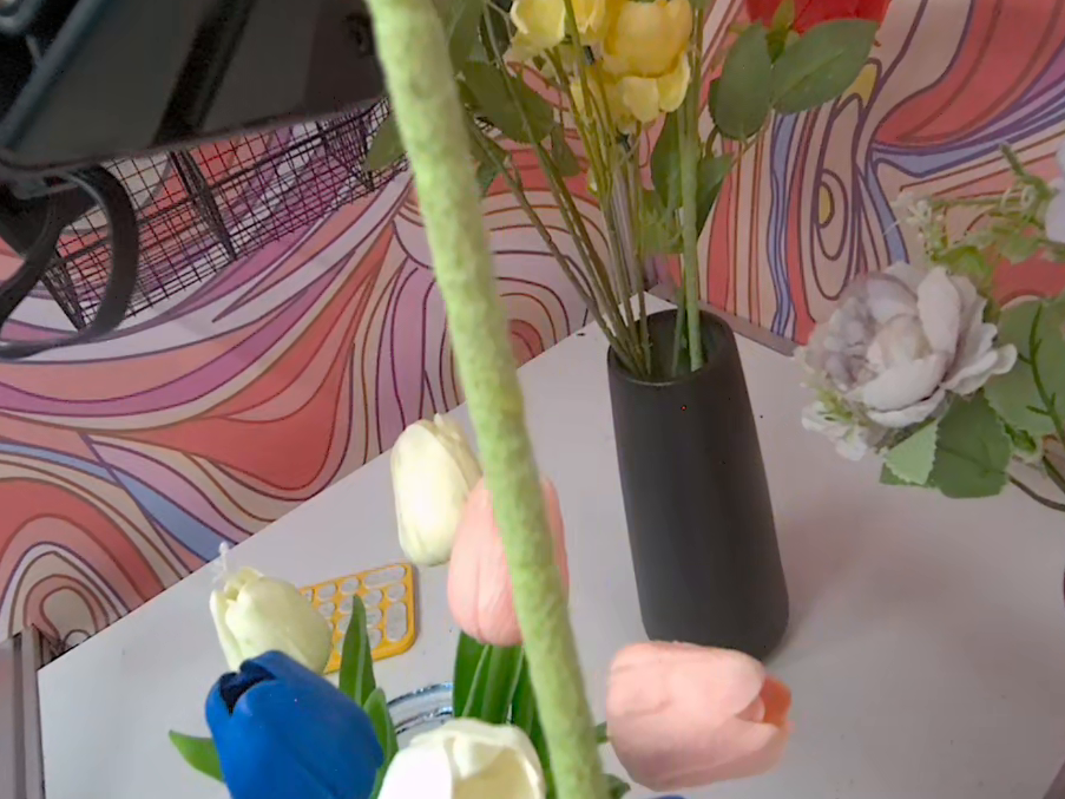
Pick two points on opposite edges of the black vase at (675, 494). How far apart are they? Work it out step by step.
Physical size ≈ 8.3 cm
Edge pixels: (624, 503), (765, 479)
Apparent size = √((765 - 624)² + (503 - 479)²) = 143 px
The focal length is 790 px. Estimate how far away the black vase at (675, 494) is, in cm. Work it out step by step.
Depth = focal length · physical size / apparent size = 790 · 8.3 / 143 = 45.9 cm
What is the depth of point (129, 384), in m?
0.720
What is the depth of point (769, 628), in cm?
51.0
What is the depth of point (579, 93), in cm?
41.1
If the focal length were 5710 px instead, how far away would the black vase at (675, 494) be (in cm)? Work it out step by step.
Depth = focal length · physical size / apparent size = 5710 · 8.3 / 143 = 331.4 cm
